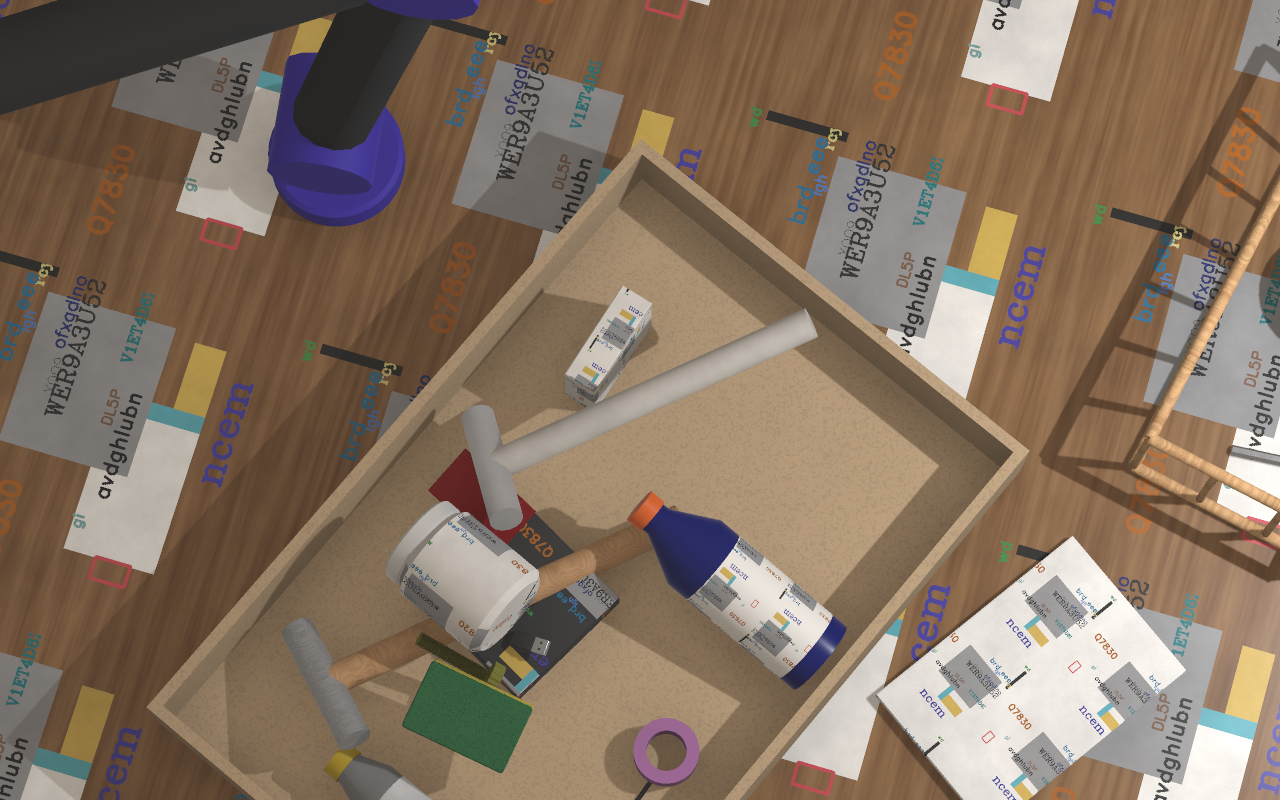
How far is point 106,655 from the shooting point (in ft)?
10.573

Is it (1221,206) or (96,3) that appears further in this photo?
(1221,206)

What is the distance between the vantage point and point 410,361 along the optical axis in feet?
10.752

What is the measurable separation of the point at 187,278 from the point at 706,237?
42.5 centimetres

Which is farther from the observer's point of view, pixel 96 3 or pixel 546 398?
pixel 546 398

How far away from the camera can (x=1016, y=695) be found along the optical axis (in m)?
3.207

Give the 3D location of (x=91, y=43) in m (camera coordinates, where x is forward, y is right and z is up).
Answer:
(2.775, -0.377, 0.245)

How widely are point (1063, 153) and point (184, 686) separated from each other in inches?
33.05

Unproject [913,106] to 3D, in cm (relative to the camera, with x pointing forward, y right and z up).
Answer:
(332.7, 22.6, 24.2)

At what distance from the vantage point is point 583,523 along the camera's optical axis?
3245 millimetres

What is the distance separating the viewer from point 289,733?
320.6cm

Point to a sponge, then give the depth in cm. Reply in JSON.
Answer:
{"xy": [467, 715], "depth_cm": 312.5}

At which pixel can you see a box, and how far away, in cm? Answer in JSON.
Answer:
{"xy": [608, 348], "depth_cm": 319.9}

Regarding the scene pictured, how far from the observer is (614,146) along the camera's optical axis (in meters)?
3.318

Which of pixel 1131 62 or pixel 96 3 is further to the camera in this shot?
pixel 1131 62

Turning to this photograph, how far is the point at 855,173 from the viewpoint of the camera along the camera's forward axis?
3314mm

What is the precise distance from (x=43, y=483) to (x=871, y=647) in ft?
2.228

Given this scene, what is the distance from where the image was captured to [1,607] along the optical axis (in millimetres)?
3231

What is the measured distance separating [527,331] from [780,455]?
9.03 inches
